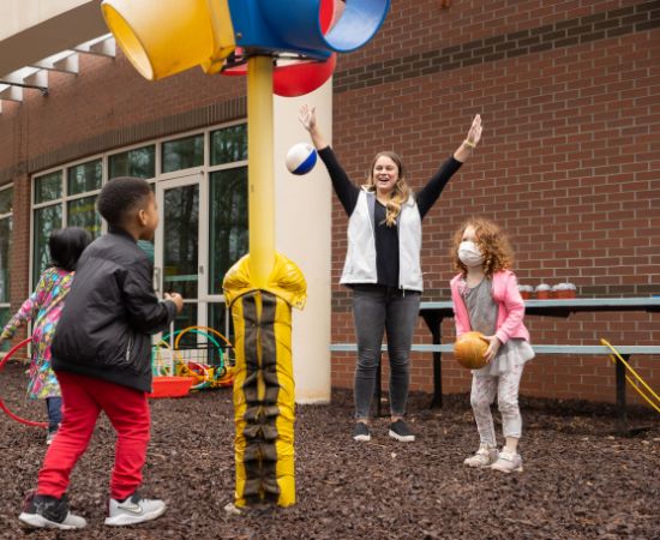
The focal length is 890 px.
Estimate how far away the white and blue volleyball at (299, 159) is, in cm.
464.8
